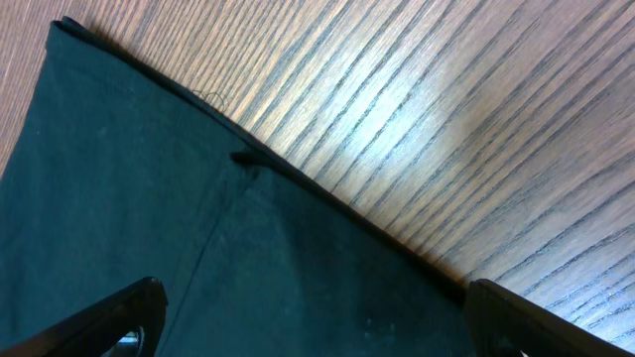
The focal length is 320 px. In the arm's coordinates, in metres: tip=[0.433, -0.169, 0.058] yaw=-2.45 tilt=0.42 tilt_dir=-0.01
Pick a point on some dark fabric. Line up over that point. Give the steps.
Dark fabric: pixel (133, 203)
Spot straight below the gripper: (357, 230)
Error right in the picture ≈ -0.143 m
Error up in the picture ≈ 0.000 m
Picture right, in the arm's axes = (cos(yaw), sin(yaw)) = (cos(-2.45), sin(-2.45)) = (-0.770, -0.638)
Picture up, in the arm's axes = (-sin(yaw), cos(yaw)) = (0.638, -0.770)
Move = error right × picture right + error up × picture up = -0.143 × (-0.770, -0.638) + 0.000 × (0.638, -0.770) = (0.110, 0.091) m
Goal = tip + move = (0.433, -0.169) + (0.110, 0.091) = (0.543, -0.078) m
Distance to move = √(0.110² + 0.091²) = 0.143 m
Lined up before the move (within 0.02 m)? 0.143 ≥ 0.02, so no
